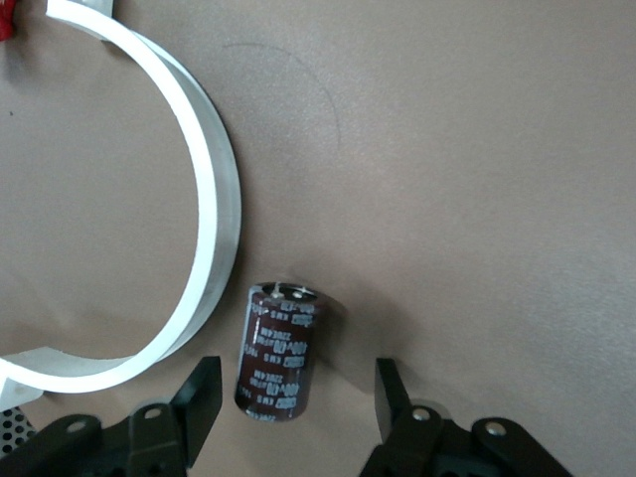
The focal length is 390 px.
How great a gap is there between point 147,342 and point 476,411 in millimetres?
148

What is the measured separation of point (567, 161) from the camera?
0.450ft

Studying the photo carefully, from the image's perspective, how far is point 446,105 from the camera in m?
0.144

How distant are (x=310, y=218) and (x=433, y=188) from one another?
5.0cm

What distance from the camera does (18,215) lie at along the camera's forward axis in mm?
189

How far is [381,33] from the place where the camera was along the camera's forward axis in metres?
0.146

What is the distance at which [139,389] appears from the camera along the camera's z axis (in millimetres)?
185

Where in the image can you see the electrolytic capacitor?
(279, 348)

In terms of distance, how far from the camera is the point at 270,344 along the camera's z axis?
5.21 inches

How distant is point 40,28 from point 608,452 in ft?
0.978

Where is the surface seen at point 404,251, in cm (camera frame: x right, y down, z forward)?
(3.3, 0.4, 15.2)

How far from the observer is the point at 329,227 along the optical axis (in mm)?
157

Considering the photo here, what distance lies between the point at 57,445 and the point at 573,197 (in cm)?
17.7

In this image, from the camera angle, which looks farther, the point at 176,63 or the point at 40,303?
the point at 40,303

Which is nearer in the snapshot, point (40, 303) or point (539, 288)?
point (539, 288)

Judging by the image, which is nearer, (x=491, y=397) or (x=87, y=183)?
(x=491, y=397)

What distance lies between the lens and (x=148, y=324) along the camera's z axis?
18.0 centimetres

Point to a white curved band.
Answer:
(214, 218)

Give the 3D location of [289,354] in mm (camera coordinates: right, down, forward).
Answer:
(-11, 39, 134)
